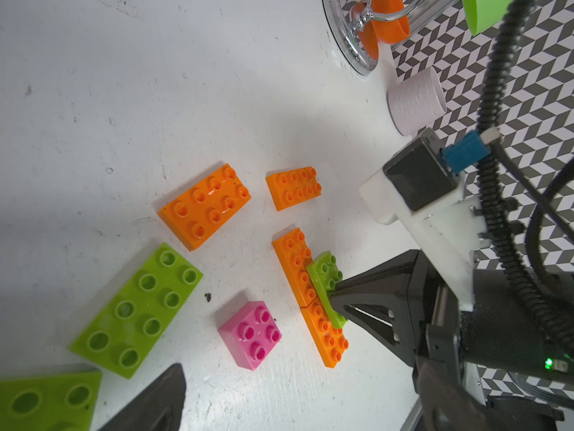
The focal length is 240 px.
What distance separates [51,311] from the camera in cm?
11.2

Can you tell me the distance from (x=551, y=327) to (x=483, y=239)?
4.9cm

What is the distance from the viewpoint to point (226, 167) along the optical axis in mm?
190

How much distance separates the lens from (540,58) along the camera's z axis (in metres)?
0.497

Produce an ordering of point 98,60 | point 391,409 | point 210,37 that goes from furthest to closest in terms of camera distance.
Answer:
point 391,409
point 210,37
point 98,60

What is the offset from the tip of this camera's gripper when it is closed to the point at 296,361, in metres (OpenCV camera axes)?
(0.008, 0.065, 0.115)

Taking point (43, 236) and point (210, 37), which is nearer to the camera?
point (43, 236)

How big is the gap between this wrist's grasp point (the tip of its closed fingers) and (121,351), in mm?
87

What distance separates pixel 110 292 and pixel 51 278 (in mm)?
25

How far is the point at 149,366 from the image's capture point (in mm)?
133

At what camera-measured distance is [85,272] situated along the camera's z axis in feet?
0.406

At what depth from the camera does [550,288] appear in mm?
120

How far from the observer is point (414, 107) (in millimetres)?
477

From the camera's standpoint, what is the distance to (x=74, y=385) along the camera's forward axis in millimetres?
104

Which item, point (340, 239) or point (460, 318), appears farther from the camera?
point (340, 239)

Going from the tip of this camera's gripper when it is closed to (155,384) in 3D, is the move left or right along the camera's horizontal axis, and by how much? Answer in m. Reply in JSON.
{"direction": "left", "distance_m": 0.044}

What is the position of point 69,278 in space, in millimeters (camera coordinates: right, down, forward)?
(-109, 30, 119)

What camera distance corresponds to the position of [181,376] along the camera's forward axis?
0.088 m

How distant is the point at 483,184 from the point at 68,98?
8.96 inches

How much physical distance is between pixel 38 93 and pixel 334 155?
28.0 cm

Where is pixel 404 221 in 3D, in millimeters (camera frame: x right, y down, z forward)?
(66, 4, 135)

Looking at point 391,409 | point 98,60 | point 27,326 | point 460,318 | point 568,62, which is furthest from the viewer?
point 568,62

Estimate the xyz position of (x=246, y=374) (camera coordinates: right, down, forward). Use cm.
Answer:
(-3.0, 11.0, 17.3)

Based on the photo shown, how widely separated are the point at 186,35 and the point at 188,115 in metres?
0.067

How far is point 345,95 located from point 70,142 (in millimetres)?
359

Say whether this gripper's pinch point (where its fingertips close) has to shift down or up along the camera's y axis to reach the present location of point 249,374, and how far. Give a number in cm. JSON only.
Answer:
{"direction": "down", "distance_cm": 5.6}

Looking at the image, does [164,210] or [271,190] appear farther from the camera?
[271,190]
